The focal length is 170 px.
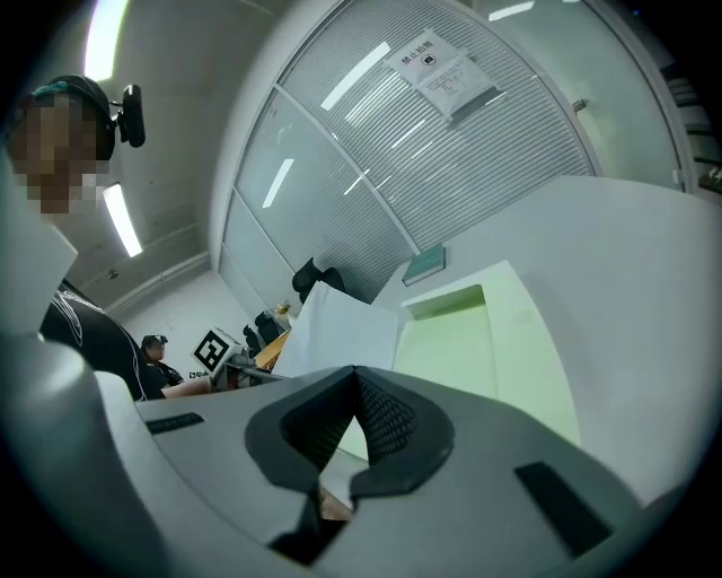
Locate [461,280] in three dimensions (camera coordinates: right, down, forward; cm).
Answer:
(20.6, -0.9, 31.1)

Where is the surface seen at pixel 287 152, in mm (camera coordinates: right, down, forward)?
(-548, -1008, 1045)

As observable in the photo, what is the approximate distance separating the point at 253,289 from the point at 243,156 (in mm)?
1833

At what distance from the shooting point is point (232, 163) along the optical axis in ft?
4.358

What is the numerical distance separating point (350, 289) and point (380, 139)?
1.096 m

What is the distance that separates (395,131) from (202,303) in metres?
4.063

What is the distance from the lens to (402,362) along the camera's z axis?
319mm

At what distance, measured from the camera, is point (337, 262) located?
1349 millimetres

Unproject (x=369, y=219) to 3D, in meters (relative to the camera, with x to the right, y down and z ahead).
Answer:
(0.066, -0.420, 1.045)

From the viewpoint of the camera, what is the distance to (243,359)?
0.253m

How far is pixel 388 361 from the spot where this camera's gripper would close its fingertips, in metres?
0.232

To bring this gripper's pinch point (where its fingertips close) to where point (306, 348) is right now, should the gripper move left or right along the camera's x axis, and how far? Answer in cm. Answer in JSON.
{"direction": "left", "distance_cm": 9.0}

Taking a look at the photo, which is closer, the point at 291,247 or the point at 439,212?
the point at 439,212

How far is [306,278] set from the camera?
1325mm

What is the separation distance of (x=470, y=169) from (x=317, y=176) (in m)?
0.944

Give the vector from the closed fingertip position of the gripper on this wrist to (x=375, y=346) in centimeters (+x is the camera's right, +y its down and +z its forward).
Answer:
(3.7, 6.3, 20.7)

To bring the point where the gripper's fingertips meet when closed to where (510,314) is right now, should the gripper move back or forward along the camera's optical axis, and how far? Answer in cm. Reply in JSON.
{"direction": "forward", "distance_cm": 5.8}

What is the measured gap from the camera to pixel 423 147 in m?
0.694

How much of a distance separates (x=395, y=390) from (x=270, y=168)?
5.609 feet

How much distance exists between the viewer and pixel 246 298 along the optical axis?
8.944ft

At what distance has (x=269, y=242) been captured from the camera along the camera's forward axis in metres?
1.631

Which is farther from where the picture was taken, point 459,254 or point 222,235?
point 222,235

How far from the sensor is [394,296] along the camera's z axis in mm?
683

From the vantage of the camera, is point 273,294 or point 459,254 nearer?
point 459,254

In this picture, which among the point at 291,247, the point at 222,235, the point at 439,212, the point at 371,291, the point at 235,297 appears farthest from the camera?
the point at 235,297

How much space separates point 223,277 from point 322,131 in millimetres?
3284

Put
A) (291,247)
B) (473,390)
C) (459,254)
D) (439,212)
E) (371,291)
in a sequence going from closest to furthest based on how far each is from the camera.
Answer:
1. (473,390)
2. (459,254)
3. (439,212)
4. (371,291)
5. (291,247)
